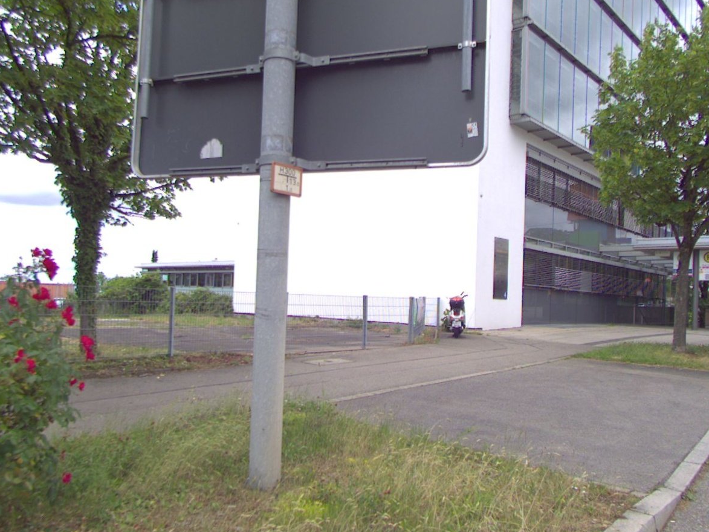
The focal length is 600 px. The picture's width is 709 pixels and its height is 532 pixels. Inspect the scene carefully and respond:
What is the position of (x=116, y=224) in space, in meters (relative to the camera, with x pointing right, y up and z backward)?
(-4.53, 0.75, -11.28)

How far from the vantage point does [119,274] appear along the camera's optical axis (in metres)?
37.3

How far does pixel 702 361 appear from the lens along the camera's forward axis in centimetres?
1227

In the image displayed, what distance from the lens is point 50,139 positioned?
939 cm

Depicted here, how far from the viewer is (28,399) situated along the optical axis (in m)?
6.69

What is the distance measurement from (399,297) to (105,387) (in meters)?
14.8

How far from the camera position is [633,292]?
30.7 meters

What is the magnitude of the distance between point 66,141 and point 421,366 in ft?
22.3

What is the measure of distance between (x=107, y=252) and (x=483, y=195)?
12921mm

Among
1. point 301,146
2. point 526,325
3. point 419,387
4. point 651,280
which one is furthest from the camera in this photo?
point 651,280

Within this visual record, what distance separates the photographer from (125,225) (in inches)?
443

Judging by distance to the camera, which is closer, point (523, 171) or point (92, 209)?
point (92, 209)

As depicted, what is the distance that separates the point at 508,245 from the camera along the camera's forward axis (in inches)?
817

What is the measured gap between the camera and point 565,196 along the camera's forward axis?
2445 centimetres

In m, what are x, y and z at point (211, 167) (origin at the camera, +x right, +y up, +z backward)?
(-1.09, 0.72, -4.52)

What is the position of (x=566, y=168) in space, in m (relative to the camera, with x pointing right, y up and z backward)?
(8.31, 3.67, -24.16)

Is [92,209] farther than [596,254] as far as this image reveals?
No

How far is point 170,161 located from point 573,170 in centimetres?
2284

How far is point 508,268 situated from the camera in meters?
20.7

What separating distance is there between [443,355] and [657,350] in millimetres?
5330

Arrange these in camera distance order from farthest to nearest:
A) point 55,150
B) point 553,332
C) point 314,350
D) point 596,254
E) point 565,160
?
point 596,254, point 565,160, point 553,332, point 314,350, point 55,150

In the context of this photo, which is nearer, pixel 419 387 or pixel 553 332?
pixel 419 387

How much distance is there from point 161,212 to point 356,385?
16.1 feet
